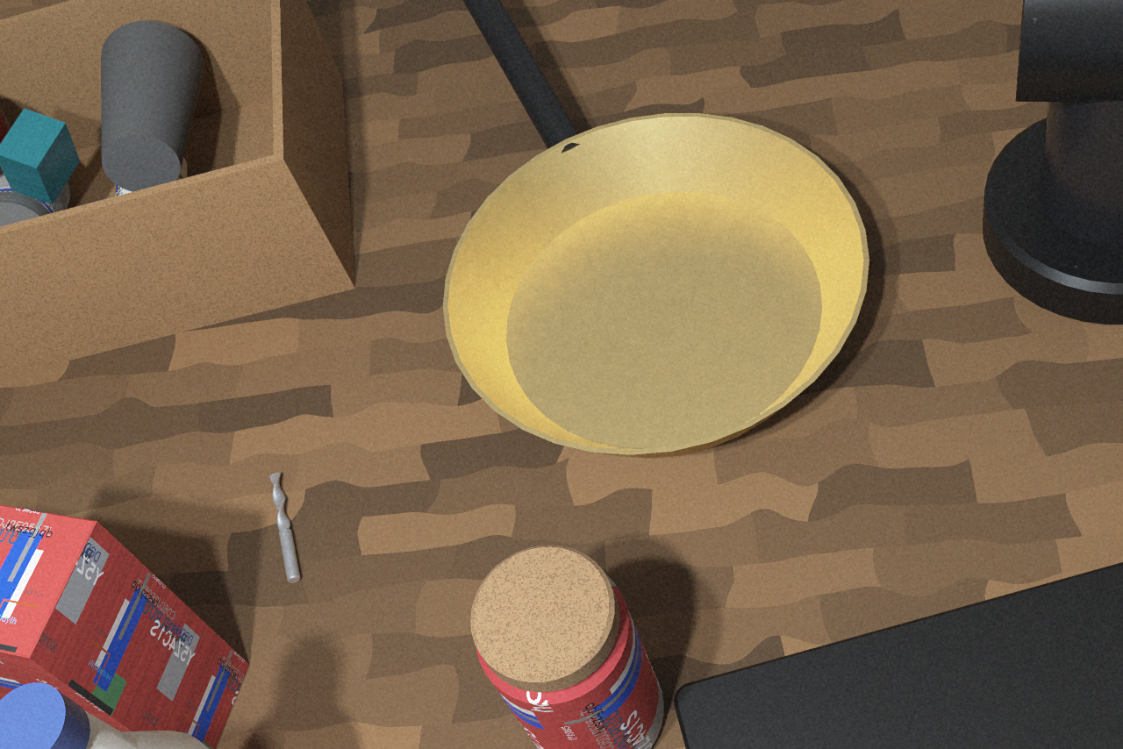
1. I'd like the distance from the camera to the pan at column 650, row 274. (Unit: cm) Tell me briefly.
About 79.7 cm from the camera.
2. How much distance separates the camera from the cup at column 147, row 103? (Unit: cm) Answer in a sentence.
Its depth is about 83.3 cm.
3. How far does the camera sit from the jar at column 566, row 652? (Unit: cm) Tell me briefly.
Around 54.1 cm.
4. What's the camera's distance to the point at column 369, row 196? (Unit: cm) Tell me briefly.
89.0 cm from the camera.
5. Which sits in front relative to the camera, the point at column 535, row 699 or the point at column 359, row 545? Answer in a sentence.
It's the point at column 535, row 699.
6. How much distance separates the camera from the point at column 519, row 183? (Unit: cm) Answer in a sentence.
Its depth is about 81.1 cm.
